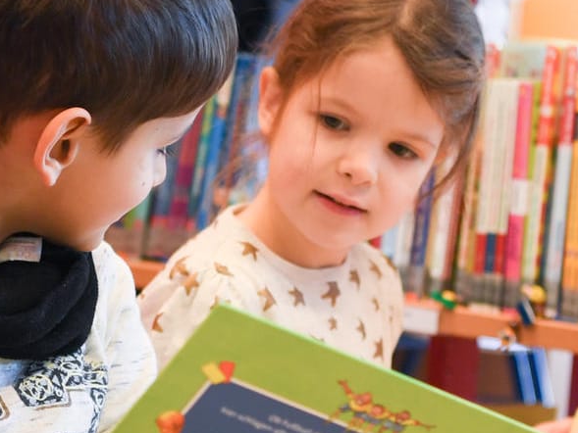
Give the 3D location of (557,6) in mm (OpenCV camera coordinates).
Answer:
(539, -425, 3244)

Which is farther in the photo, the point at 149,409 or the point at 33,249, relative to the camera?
the point at 33,249

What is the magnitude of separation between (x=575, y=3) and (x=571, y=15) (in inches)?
1.0

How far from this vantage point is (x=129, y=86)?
1.06m

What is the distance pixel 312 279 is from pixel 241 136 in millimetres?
499

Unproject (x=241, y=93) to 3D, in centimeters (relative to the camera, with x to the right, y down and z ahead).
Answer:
(-6, -16, 203)

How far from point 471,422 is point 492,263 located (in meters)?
1.08

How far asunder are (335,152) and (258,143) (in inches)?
15.7

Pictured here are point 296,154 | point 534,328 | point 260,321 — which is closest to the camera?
point 260,321

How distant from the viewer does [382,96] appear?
147cm

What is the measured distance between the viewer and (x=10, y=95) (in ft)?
3.43

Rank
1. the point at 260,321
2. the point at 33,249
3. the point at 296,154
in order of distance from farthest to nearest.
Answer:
the point at 296,154, the point at 33,249, the point at 260,321

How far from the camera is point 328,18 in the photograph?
1.50m

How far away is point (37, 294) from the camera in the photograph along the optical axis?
105 centimetres

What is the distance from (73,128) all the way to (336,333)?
0.57 metres

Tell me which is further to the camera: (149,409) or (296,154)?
(296,154)

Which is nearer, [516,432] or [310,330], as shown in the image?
[516,432]

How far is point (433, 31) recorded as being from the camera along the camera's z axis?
4.87 feet

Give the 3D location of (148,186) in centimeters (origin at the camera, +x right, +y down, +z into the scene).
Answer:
(-10, -2, 111)

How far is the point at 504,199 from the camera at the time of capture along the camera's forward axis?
1865 mm

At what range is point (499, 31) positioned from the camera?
2.09 meters

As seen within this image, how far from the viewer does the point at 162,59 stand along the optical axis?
3.51 ft

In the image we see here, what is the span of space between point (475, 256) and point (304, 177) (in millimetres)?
464
